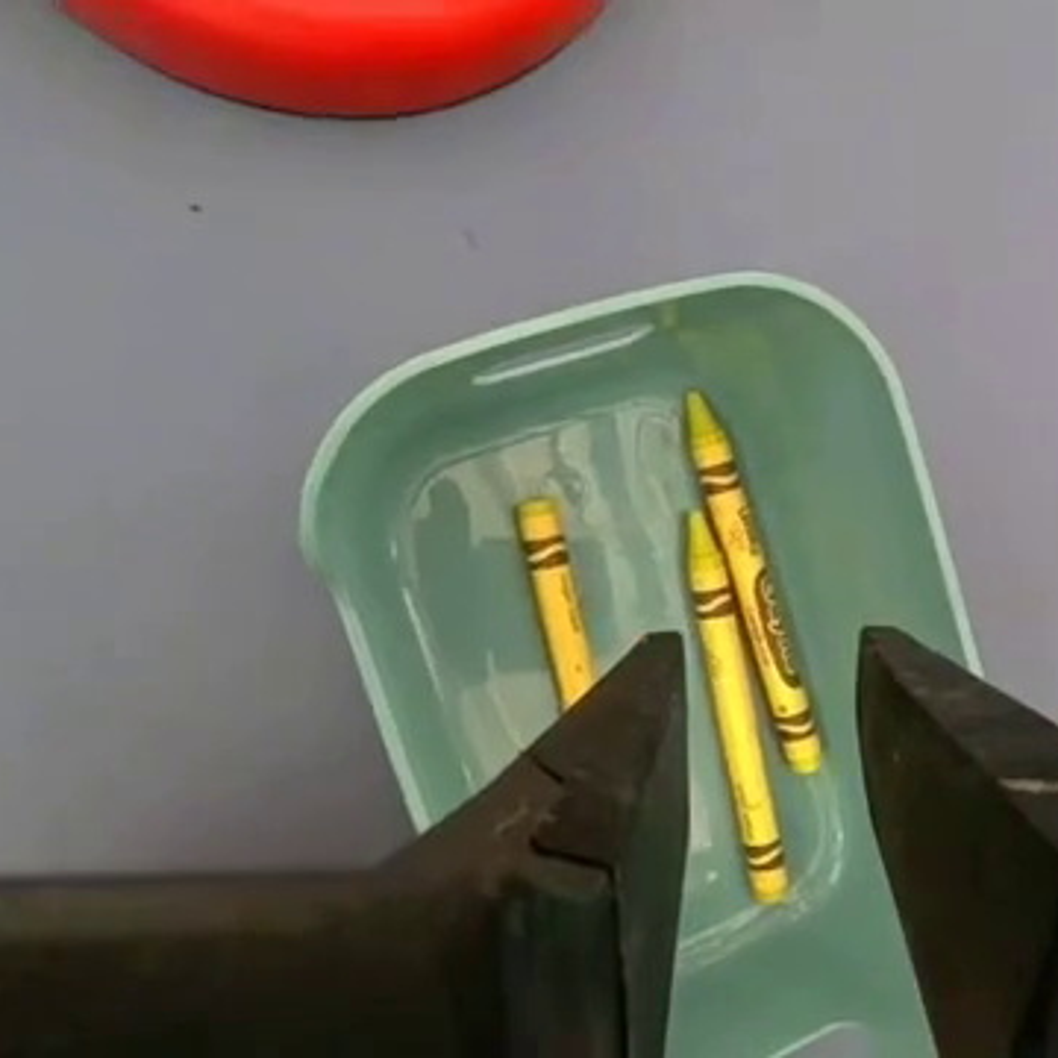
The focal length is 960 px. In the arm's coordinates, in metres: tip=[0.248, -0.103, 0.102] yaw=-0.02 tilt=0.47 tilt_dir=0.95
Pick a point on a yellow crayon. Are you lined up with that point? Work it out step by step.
Yellow crayon: at (721, 483)
Spot straight below the gripper: (597, 628)
Gap right in the image ~ 0.027 m
Gap up in the image ~ 0.031 m
Image right, in the arm's axes = (cos(yaw), sin(yaw)) = (cos(-0.02), sin(-0.02)) = (1.000, -0.020)
Image up, in the arm's axes = (-sin(yaw), cos(yaw)) = (0.020, 1.000)
Move = gap right * image right + gap up * image up = 0.027 * (1.000, -0.020) + 0.031 * (0.020, 1.000) = (0.028, 0.030) m
Goal = tip + move = (0.248, -0.103) + (0.028, 0.030) = (0.276, -0.073) m
Distance to move = sqrt(0.028**2 + 0.030**2) = 0.041 m
Lined up (within 0.02 m)? 0.041 >= 0.02, so no
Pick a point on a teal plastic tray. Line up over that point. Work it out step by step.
Teal plastic tray: at (533, 412)
Spot straight below the gripper: (597, 628)
Gap right in the image ~ -0.014 m
Gap up in the image ~ 0.046 m
Image right, in the arm's axes = (cos(yaw), sin(yaw)) = (cos(-0.02), sin(-0.02)) = (1.000, -0.020)
Image up, in the arm's axes = (-sin(yaw), cos(yaw)) = (0.020, 1.000)
Move = gap right * image right + gap up * image up = -0.014 * (1.000, -0.020) + 0.046 * (0.020, 1.000) = (-0.013, 0.046) m
Goal = tip + move = (0.248, -0.103) + (-0.013, 0.046) = (0.235, -0.057) m
Distance to move = sqrt((-0.013)**2 + 0.046**2) = 0.048 m
Already lined up (within 0.02 m)? 0.048 >= 0.02, so no
